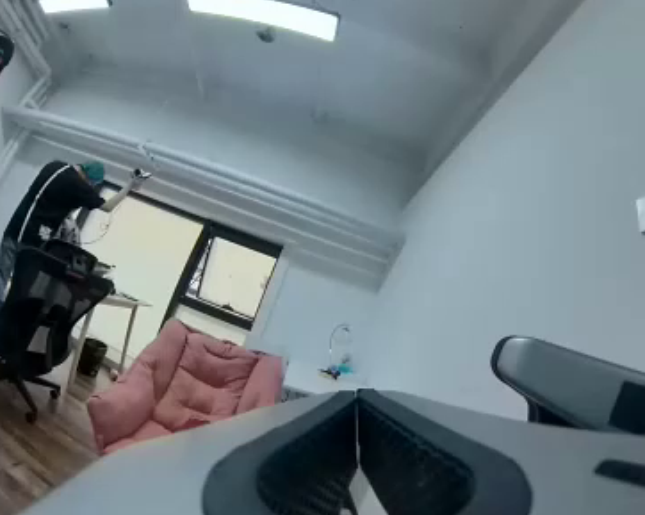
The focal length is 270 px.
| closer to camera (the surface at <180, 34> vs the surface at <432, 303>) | surface at <432, 303> |
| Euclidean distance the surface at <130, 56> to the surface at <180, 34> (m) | 1.07 |
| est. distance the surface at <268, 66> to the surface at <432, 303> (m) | 2.74 |
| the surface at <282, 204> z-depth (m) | 2.38 |
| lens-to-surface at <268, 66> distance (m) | 2.42 |
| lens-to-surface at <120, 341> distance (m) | 2.49 |
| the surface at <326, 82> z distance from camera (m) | 2.38 |
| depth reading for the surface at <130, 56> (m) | 2.61 |
